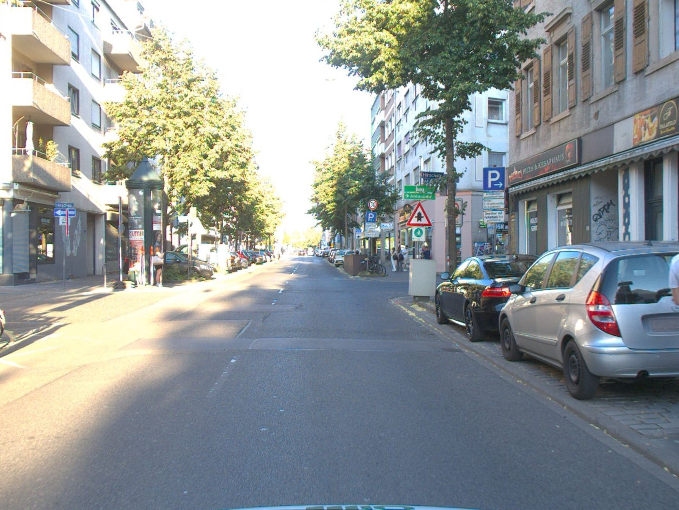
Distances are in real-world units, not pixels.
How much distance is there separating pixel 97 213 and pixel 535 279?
34.2 m

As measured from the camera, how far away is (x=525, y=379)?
8678 millimetres

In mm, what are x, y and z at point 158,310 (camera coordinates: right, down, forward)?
(-4801, 1399, 18104)

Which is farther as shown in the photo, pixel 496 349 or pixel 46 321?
pixel 46 321

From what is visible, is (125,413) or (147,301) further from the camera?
(147,301)

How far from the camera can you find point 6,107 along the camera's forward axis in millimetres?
27651

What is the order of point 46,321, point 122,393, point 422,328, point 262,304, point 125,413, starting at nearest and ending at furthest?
1. point 125,413
2. point 122,393
3. point 422,328
4. point 46,321
5. point 262,304

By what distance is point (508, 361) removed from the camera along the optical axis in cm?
984

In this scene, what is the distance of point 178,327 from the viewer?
13.8m

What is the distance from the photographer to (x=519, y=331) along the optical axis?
9509 millimetres

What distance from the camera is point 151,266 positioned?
27.1 metres

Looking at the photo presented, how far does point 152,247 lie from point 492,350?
1898 cm

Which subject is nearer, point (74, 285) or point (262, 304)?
point (262, 304)

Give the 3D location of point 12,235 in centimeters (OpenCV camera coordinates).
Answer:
(-1342, -76, 2778)

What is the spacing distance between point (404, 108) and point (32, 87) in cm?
2944

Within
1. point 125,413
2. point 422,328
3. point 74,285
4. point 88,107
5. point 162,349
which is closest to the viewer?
point 125,413

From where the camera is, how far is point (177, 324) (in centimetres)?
1433

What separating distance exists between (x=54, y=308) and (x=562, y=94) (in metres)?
15.5

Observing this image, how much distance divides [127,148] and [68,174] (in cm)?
321

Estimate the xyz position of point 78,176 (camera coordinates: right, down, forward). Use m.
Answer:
(-13.69, -3.92, 35.65)

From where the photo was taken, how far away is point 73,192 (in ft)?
115

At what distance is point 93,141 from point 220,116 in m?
9.38

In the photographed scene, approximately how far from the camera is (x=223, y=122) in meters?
32.5
